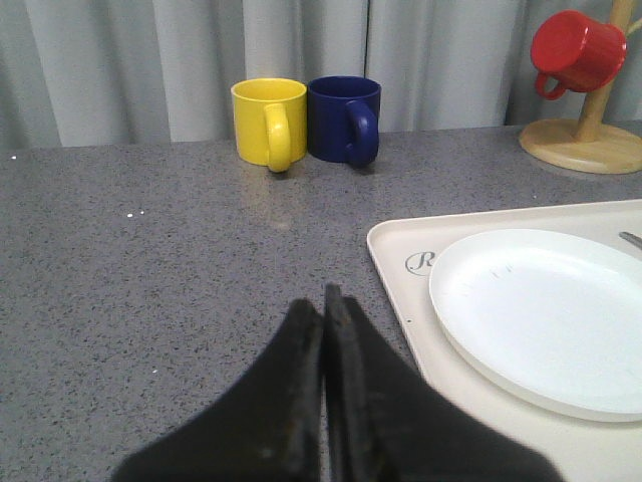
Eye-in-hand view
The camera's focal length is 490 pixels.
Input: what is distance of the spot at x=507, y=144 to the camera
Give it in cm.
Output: 64.0 centimeters.
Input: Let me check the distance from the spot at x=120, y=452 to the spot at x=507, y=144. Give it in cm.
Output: They're about 55.4 centimeters apart.
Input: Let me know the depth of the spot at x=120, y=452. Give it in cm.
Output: Roughly 27.4 centimeters.
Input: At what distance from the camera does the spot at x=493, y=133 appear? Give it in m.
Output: Roughly 0.670 meters.
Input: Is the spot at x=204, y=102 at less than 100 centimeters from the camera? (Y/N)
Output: Y
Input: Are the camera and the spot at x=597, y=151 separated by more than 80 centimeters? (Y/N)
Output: N
